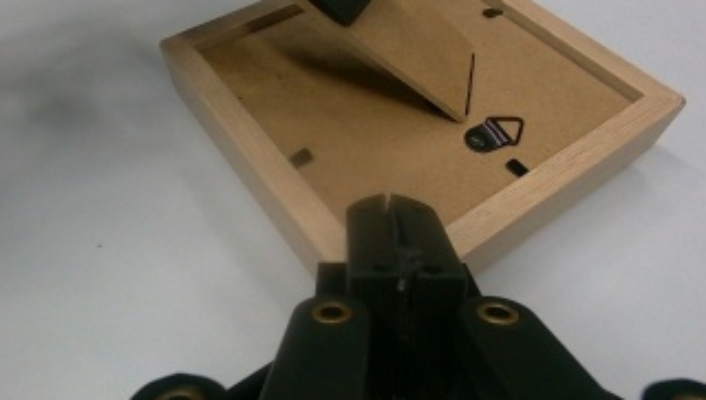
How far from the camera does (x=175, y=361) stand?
0.421 ft

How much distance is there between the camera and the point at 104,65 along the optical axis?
20.0 cm

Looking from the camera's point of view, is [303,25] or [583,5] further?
[583,5]

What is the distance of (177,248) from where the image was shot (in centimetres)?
14.9

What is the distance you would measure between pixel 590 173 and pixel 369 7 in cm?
7.9

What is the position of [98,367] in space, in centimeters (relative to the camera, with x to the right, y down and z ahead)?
(-7.0, 4.6, 12.7)

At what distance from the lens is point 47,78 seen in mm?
194

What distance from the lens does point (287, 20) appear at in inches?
6.82

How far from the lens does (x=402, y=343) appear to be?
75mm

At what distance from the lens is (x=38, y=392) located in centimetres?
12.3

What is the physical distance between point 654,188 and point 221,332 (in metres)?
0.148

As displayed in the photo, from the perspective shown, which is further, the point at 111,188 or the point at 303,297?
the point at 111,188

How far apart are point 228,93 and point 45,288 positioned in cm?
8.0

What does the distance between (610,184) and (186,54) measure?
0.488 feet

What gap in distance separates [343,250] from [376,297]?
29 mm

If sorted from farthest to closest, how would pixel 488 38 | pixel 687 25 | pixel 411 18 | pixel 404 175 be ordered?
pixel 687 25 → pixel 488 38 → pixel 411 18 → pixel 404 175

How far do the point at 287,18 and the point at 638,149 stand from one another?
12.7cm

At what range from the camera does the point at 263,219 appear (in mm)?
155

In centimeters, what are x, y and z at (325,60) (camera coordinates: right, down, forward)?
(-0.9, -4.7, 16.3)

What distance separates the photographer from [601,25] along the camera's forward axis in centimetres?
21.8

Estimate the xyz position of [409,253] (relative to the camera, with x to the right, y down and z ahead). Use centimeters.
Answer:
(0.9, 0.9, 7.8)

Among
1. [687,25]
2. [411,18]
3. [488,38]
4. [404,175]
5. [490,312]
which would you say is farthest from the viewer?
[687,25]

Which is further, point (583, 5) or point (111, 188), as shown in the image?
point (583, 5)
